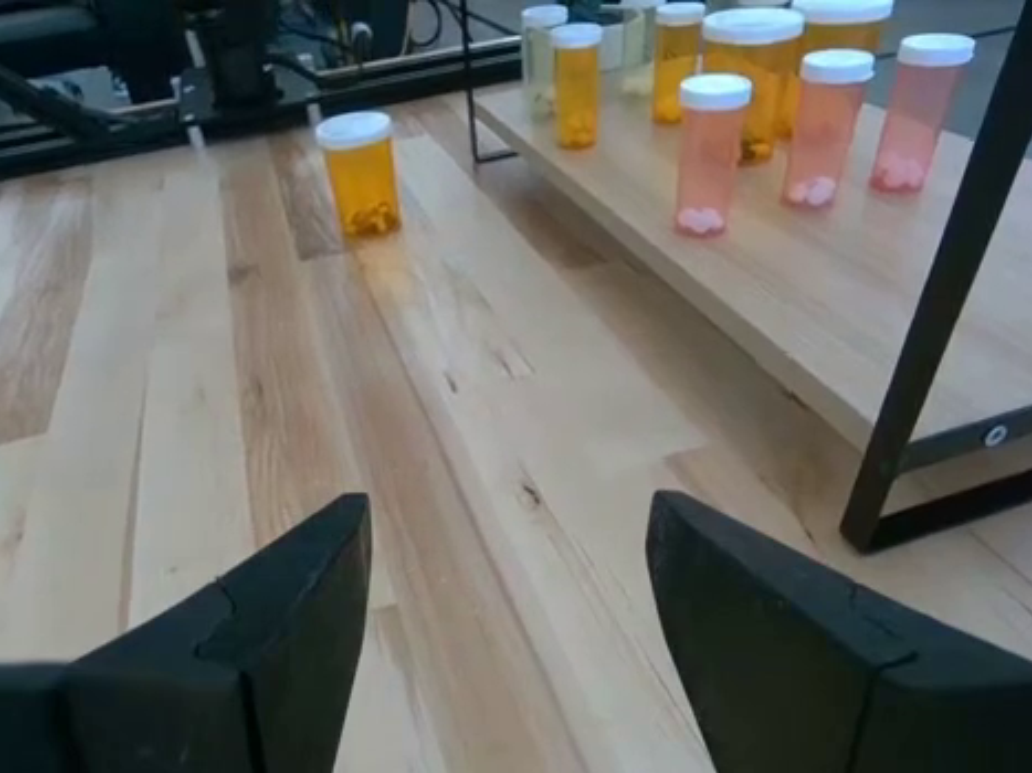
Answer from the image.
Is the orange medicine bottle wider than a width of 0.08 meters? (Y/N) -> N
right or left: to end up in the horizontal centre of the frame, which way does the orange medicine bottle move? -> right
